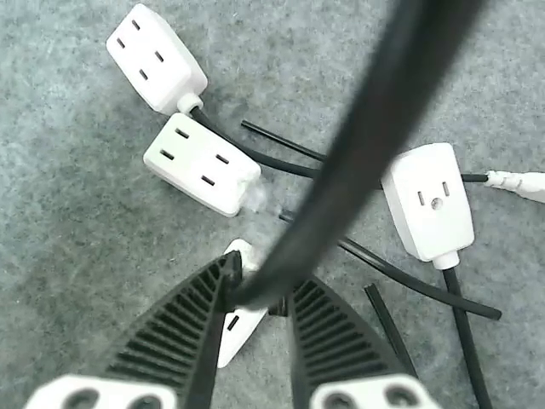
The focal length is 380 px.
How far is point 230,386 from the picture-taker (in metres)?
0.172

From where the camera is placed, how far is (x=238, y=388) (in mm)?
172

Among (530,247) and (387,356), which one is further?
(530,247)

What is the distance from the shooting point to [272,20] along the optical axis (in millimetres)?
221

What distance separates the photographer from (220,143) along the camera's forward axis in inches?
6.99

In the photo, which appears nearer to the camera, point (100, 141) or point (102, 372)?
point (102, 372)

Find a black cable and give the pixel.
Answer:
(357, 144)

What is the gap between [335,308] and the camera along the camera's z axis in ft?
0.336

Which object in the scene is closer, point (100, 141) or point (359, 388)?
point (359, 388)

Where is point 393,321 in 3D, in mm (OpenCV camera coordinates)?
(53, 55, 181)

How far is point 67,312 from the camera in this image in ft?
0.581

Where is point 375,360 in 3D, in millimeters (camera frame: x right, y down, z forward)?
(21, 34, 85)

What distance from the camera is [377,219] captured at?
0.194m

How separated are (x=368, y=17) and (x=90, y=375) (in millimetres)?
224

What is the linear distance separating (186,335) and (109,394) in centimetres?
2.3

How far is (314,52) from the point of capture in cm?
21.7

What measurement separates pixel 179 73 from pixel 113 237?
0.084 meters

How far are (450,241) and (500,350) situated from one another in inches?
2.27
